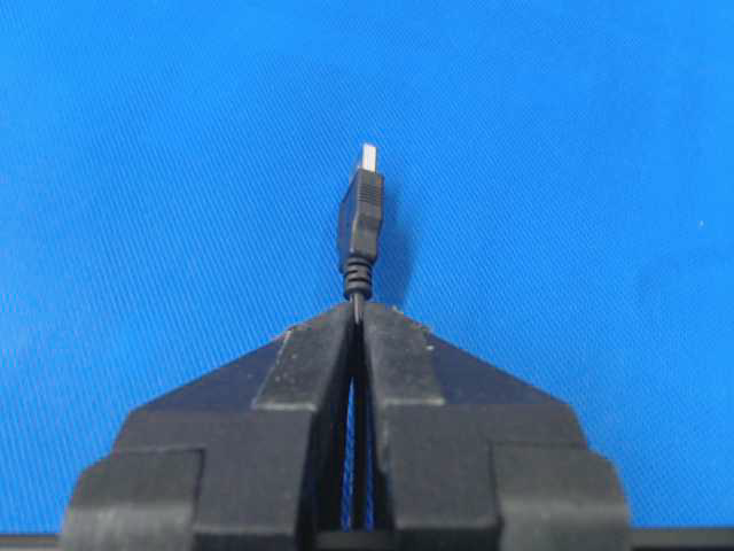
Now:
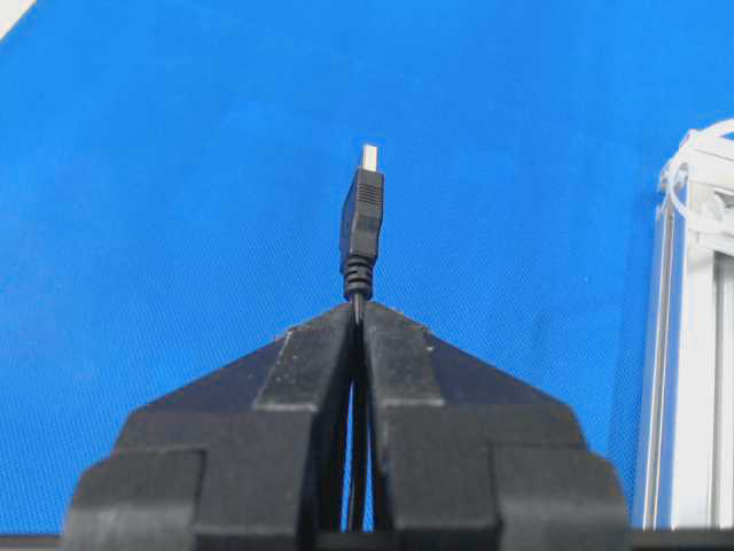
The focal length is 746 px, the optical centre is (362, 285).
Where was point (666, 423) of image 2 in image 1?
out of view
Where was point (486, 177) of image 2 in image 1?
[555, 90]
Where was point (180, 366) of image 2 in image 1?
[144, 329]
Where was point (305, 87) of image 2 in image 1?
out of view
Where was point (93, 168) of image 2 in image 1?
[38, 76]
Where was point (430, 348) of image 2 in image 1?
on the gripper
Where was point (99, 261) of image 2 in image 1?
[38, 190]
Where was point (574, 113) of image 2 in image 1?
[660, 16]
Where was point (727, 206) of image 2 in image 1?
out of view
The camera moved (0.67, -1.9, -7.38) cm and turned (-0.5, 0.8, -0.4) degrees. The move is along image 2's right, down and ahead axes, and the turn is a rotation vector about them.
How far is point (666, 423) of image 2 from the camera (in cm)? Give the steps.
In image 1: out of view, so can't triangulate
Depth by eye ≈ 24.3 cm
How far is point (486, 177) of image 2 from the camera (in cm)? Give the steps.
In image 1: (555, 90)
Lens distortion: small
Corrected for the turn = (555, 90) rotated by (0.5, -0.8, 0.4) degrees = (546, 85)
Parallax in y = 85 − 177 = -92 px
Pixels from centre = 85 − 285 = -200 px
Depth = (focal length × move down − pixels from centre × move ahead) / parallax = (746 × (-1.9) − (-200) × (-7.38)) / (-92) = (-1417.4 − 1476) / (-92) = -2893.4 / (-92) = 31.4 cm
